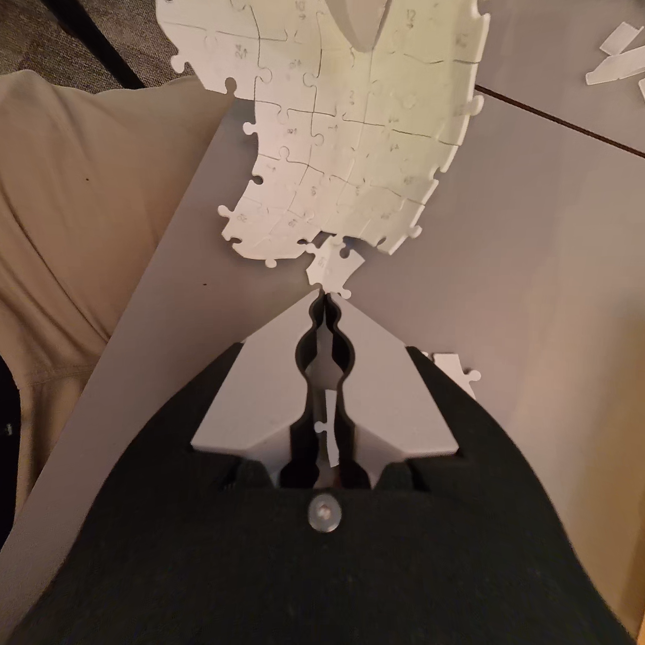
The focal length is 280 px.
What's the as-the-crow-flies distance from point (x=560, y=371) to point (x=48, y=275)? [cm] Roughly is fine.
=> about 34 centimeters
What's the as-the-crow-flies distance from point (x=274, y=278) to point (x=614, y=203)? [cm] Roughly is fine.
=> about 19 centimeters
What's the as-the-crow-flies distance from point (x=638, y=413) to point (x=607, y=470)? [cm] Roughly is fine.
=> about 3 centimeters
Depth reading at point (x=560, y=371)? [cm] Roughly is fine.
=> about 15 centimeters
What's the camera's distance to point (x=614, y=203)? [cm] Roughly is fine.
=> about 15 centimeters
